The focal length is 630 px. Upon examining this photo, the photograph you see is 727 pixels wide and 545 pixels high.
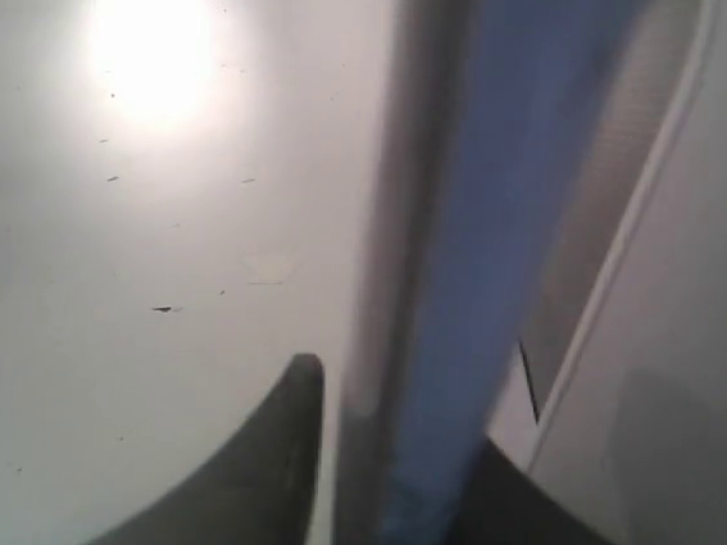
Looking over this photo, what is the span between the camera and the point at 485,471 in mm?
83

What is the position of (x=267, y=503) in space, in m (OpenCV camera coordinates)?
(-0.011, 0.026, 0.072)

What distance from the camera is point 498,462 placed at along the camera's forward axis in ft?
0.28

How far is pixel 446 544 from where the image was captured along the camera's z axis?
68 millimetres

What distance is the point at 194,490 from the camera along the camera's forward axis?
0.07 m

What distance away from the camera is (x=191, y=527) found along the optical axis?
0.218 ft

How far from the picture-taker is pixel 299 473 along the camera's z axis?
85mm

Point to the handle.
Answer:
[489, 213]

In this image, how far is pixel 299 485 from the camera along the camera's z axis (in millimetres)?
86

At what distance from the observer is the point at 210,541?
6.4cm

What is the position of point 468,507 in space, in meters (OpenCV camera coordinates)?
(0.012, 0.027, 0.074)
